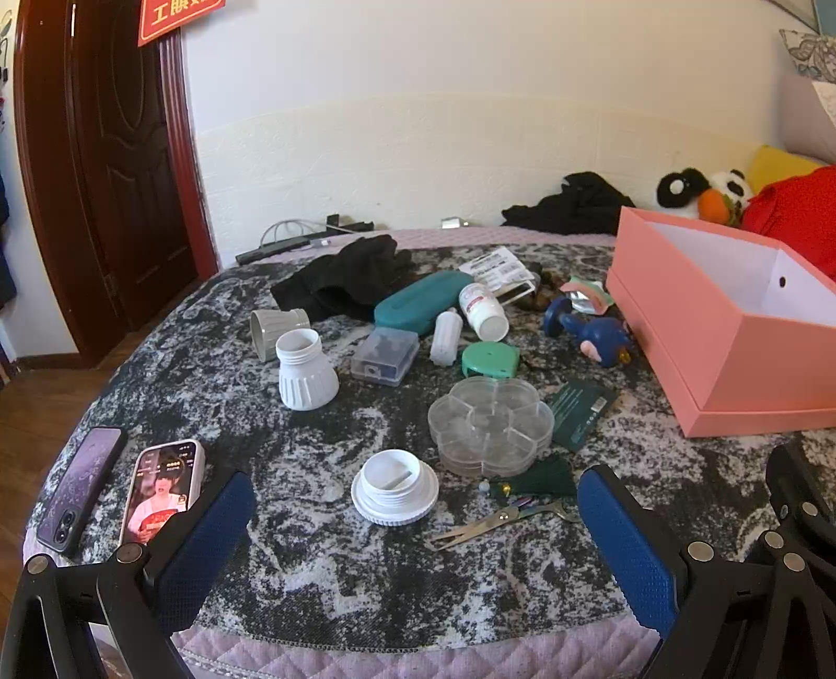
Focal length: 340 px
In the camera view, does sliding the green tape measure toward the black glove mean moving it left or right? left
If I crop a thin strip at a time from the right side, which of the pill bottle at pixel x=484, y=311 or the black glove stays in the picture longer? the black glove
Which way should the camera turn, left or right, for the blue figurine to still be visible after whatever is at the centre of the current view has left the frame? right
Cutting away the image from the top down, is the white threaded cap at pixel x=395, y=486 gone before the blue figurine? no
